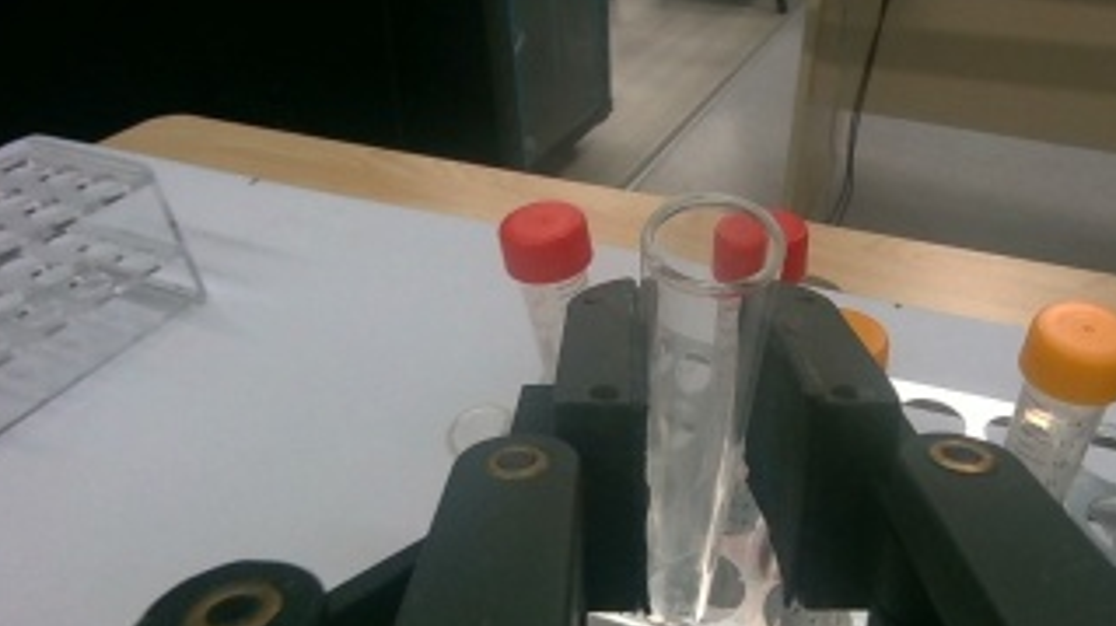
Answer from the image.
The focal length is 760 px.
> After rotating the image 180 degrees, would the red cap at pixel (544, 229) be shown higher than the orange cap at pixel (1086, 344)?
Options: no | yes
no
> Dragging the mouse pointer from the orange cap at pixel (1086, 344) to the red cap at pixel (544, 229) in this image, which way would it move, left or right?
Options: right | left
left
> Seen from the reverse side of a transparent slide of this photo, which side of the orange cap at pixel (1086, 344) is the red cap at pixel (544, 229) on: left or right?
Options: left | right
right
